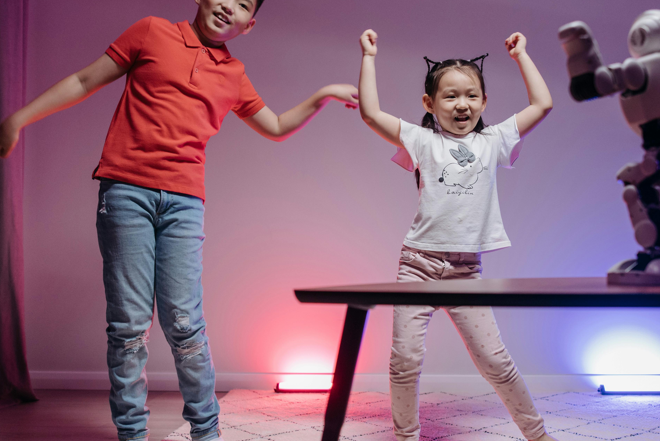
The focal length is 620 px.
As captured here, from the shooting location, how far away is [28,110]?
1370 mm

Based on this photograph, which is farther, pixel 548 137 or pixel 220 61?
pixel 548 137

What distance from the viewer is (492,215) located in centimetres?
149

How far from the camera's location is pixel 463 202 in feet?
4.82

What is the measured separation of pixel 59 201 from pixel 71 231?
121 mm

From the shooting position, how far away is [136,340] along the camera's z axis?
140 centimetres

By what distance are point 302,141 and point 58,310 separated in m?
1.08

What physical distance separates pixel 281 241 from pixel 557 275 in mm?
1018

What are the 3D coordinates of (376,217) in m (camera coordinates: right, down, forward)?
(0.17, -0.01, 2.28)

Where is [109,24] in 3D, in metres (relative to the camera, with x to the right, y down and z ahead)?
(-0.83, -0.74, 2.29)

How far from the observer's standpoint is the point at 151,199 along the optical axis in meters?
1.39

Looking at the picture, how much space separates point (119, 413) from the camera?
141cm

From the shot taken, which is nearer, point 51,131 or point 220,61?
point 220,61

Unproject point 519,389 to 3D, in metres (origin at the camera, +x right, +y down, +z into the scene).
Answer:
(0.43, 0.38, 1.43)

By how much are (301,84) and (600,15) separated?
1.17 metres

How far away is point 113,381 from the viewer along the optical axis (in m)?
1.41

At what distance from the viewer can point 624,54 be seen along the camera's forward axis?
229 cm

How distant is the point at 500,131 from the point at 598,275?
3.39 feet

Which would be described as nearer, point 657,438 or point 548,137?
point 657,438

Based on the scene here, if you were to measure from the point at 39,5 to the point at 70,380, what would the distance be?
1.39 m

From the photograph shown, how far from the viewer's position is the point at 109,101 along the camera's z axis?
2.28 meters
